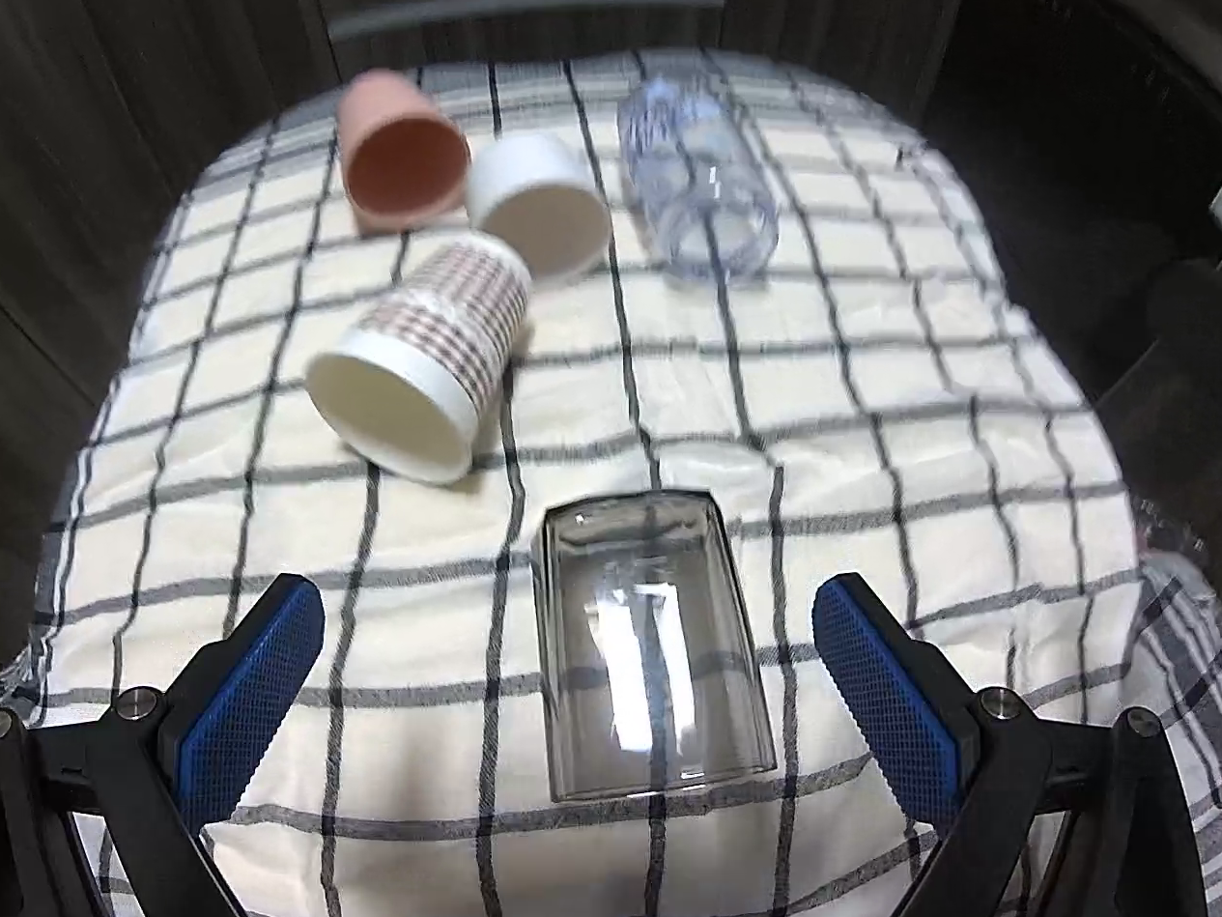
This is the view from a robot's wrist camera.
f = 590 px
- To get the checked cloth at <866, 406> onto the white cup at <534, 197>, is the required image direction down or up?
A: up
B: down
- A
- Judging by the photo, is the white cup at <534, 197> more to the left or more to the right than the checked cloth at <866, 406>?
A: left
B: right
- A
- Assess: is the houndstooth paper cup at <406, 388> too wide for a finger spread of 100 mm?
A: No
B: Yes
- A
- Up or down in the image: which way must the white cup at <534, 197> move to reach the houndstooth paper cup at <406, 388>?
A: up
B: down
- B
